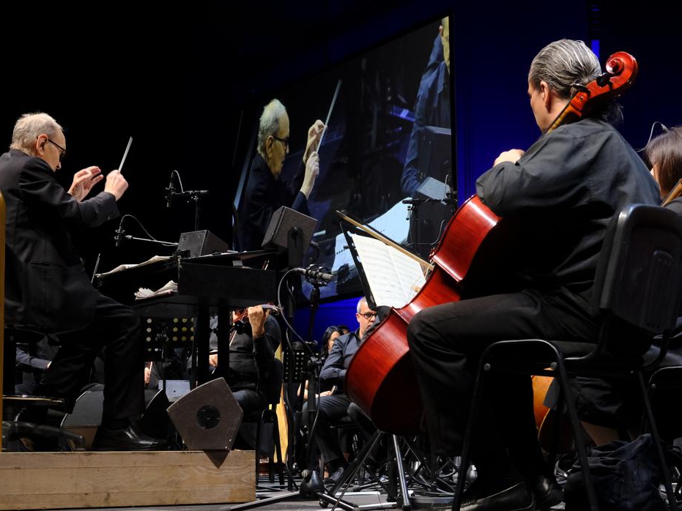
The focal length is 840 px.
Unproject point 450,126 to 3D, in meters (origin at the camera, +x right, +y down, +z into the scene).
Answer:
(1.02, -1.21, 7.86)

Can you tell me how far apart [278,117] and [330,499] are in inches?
304

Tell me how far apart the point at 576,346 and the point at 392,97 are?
683cm

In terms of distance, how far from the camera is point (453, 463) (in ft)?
19.0

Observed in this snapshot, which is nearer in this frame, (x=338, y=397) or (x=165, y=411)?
(x=165, y=411)

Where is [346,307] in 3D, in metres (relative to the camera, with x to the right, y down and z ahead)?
(0.06, 0.57, 9.28)

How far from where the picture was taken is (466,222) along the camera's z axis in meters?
2.38

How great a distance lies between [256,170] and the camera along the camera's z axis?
10564mm

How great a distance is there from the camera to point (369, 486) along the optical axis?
479 cm

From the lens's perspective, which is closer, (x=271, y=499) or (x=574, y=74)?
(x=574, y=74)

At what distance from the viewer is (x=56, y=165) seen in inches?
167

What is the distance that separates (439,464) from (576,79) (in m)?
3.55

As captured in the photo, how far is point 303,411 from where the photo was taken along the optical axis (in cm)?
655

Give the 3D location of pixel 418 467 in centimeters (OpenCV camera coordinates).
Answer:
(53, 144, 571)

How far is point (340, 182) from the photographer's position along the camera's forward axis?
9.33m

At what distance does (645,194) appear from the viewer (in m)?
2.27

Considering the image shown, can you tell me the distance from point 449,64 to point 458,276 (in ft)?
18.9

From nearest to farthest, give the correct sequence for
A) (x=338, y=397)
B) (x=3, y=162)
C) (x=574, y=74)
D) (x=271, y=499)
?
(x=574, y=74), (x=271, y=499), (x=3, y=162), (x=338, y=397)

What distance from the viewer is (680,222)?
2067 mm

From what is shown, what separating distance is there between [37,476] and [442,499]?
5.62ft

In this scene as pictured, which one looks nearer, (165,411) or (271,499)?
(271,499)

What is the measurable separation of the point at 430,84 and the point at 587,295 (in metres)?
6.25

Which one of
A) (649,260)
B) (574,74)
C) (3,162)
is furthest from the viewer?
(3,162)
